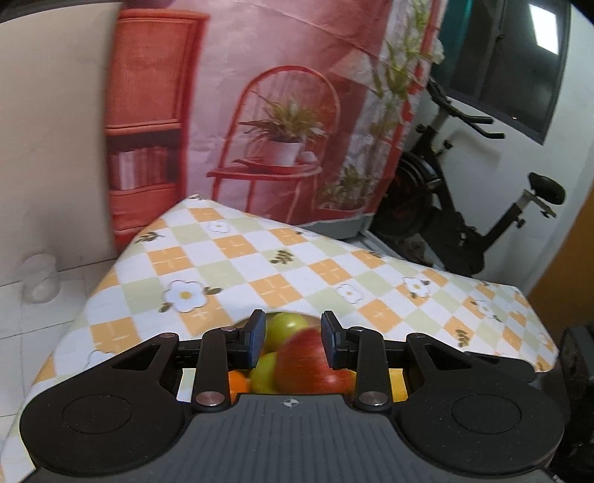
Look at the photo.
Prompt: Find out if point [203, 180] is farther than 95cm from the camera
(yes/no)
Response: No.

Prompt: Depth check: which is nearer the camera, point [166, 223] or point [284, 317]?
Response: Point [284, 317].

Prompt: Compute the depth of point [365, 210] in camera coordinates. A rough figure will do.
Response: About 134cm.

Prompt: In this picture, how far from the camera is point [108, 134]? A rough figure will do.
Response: About 49cm.

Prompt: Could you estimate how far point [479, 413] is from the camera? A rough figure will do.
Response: About 4cm.

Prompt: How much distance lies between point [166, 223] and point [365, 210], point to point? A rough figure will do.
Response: About 109cm.

